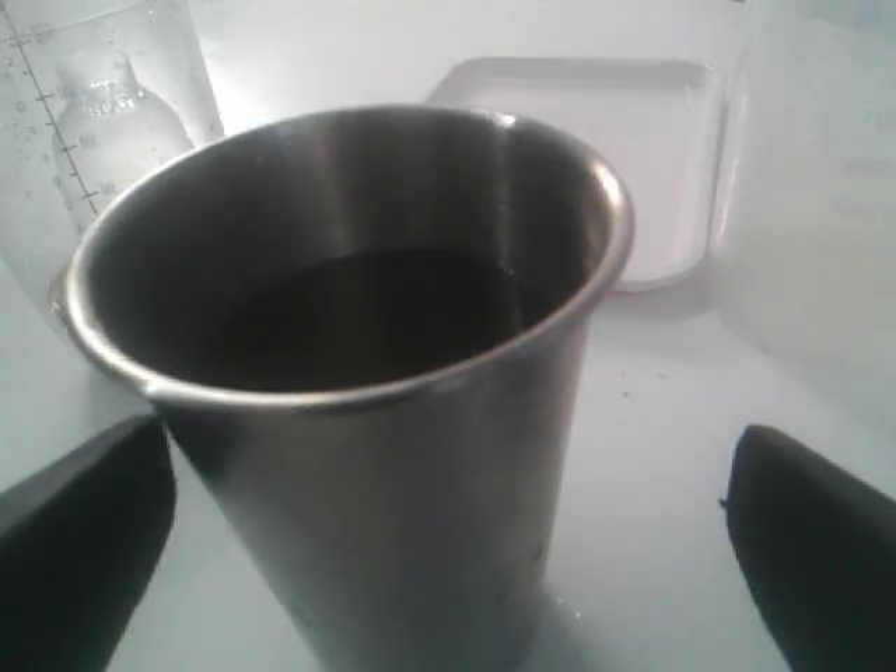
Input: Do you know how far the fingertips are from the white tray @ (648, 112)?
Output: Right now, the white tray is 14.5 inches from the gripper tips.
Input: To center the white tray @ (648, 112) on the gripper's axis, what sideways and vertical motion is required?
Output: Aligning the claw with the white tray @ (648, 112) in the gripper's own frame takes 5.1 inches to the right and 1.4 inches up.
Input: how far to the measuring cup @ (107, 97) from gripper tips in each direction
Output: To touch the measuring cup @ (107, 97), the robot must shift its gripper 4.1 inches to the left, 2.3 inches up and 4.7 inches forward.
